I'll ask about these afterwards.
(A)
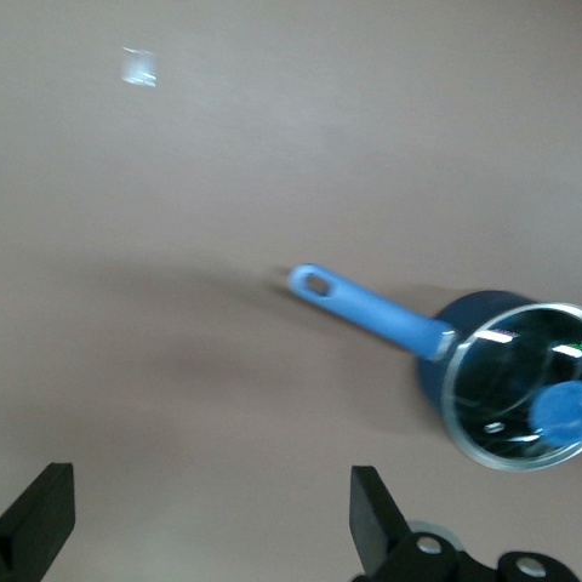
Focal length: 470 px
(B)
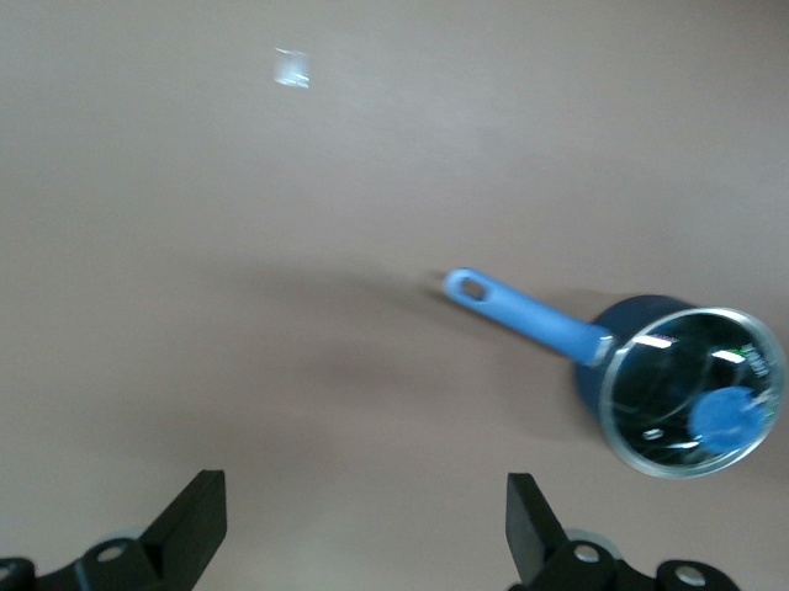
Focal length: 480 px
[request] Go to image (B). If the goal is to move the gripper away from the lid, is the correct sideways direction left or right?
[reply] Left.
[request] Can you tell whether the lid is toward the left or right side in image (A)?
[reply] Right.
